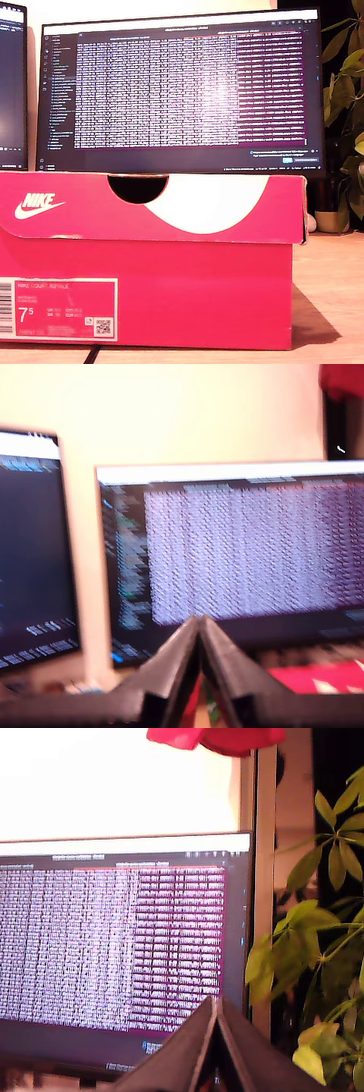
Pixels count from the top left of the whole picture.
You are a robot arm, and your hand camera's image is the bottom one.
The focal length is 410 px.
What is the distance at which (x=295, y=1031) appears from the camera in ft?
1.874

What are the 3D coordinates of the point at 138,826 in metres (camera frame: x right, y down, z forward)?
(-0.074, -0.142, 0.713)

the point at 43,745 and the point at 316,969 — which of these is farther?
the point at 43,745

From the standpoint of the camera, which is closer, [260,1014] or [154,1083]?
[154,1083]

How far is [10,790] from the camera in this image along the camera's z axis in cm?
79.9

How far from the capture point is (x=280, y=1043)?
58.2cm

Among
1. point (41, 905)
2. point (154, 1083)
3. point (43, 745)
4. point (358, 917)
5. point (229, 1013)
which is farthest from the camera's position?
point (43, 745)

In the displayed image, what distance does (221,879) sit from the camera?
0.522m

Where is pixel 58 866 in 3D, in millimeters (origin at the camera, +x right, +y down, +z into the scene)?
(-177, -63, 611)

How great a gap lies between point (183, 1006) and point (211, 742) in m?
0.376

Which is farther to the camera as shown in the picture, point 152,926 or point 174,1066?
point 152,926

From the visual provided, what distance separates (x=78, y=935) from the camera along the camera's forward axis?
0.585m

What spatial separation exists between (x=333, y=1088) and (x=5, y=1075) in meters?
0.557

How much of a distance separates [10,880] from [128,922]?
207 mm

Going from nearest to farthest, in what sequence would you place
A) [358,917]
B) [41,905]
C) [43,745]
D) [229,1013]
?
[229,1013]
[358,917]
[41,905]
[43,745]

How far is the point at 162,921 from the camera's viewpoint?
21.43 inches

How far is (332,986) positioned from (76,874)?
39.5 cm

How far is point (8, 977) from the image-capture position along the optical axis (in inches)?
24.25

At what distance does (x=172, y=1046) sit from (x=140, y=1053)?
46.6cm

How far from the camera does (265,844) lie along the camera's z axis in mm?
595

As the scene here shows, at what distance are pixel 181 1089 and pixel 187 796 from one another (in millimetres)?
653

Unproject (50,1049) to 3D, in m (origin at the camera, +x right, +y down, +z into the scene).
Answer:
(-0.180, 0.192, 0.578)

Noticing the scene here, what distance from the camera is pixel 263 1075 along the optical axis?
83mm
